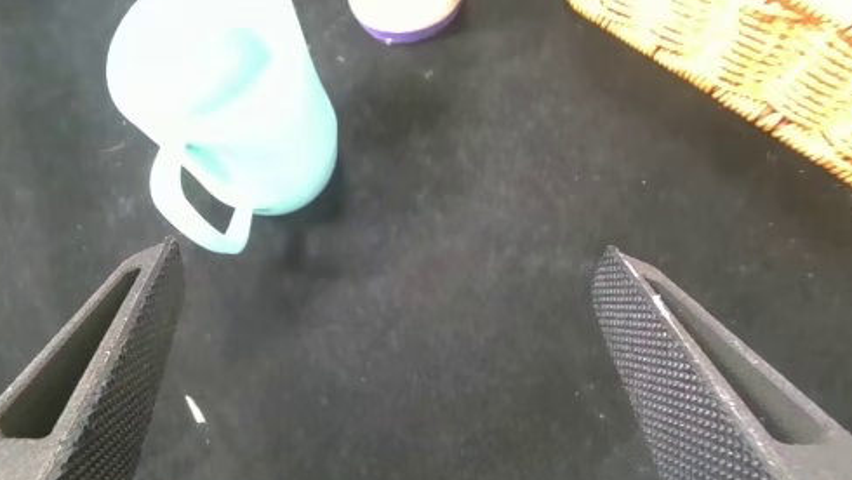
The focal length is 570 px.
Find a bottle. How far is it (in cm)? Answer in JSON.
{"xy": [406, 4], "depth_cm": 28.4}
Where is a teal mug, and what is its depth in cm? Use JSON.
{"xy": [213, 113], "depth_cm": 21.3}
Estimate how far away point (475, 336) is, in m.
0.25
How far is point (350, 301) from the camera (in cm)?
26.7
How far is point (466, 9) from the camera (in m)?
0.30
